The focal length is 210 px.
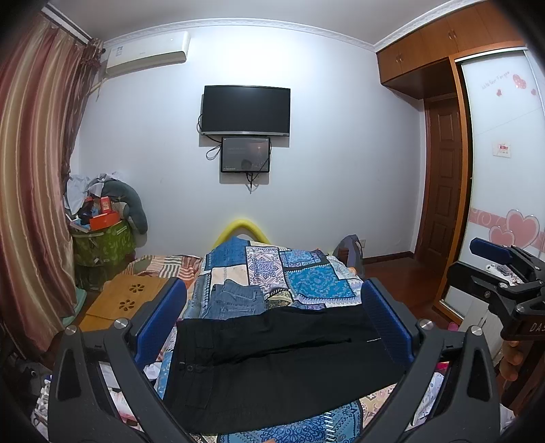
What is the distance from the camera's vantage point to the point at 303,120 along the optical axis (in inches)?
65.81

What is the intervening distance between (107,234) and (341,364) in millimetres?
1575

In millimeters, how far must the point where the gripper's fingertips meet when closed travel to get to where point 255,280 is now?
777

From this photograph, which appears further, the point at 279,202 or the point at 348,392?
the point at 279,202

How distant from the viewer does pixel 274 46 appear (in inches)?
56.65

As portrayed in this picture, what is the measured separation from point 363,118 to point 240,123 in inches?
47.43

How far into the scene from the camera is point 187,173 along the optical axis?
1604 millimetres

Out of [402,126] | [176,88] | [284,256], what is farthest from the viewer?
[402,126]

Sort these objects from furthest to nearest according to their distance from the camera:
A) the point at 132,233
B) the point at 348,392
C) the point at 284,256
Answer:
the point at 132,233 → the point at 284,256 → the point at 348,392

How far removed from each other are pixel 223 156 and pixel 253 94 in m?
0.578

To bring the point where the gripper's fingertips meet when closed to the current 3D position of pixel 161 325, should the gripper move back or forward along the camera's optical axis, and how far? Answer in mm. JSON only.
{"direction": "back", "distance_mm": 50}

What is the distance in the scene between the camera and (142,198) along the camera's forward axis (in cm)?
156.0

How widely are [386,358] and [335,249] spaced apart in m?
1.648

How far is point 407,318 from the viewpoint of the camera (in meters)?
0.071

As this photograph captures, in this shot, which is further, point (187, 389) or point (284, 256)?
point (284, 256)

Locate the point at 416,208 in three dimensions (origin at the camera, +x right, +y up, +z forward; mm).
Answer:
(1756, 151, 2146)

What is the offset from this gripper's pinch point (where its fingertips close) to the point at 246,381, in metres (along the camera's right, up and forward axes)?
(-0.055, -0.290, 0.196)

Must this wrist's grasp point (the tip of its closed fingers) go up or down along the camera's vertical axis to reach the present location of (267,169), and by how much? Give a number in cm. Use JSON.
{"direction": "up", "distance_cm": 44.3}

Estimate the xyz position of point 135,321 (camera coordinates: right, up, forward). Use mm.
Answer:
(-61, -45, 70)

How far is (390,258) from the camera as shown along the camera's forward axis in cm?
222.0

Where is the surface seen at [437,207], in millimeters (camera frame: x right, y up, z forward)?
(1824, 148, 1801)

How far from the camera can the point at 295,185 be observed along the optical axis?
71.02 inches

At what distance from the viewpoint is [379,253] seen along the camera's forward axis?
7.168 feet

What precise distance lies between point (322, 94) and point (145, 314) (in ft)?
6.655

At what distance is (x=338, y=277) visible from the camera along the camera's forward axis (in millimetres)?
853

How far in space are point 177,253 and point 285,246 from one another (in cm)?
100.3
